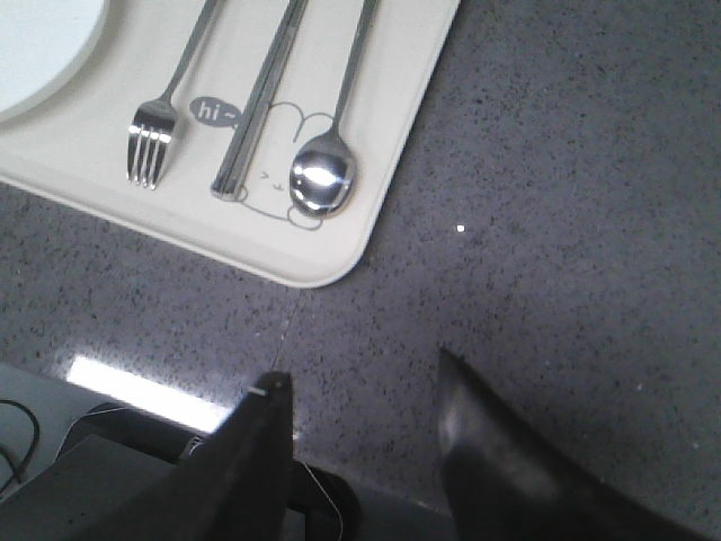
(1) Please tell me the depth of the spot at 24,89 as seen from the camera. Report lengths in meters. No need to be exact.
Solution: 0.32 meters
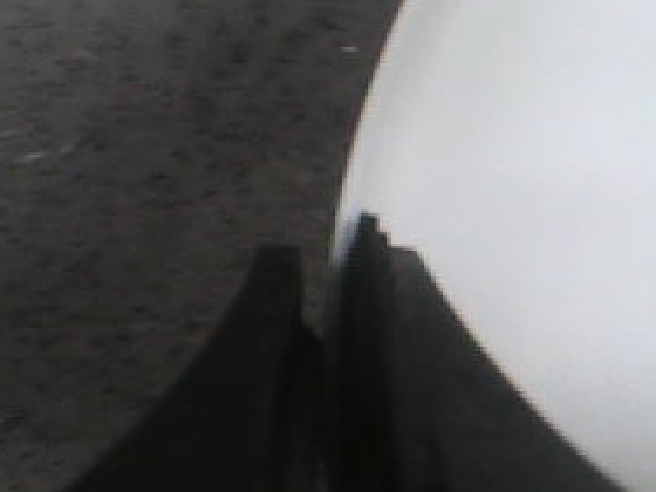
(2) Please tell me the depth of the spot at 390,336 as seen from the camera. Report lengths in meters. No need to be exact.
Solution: 0.10 meters
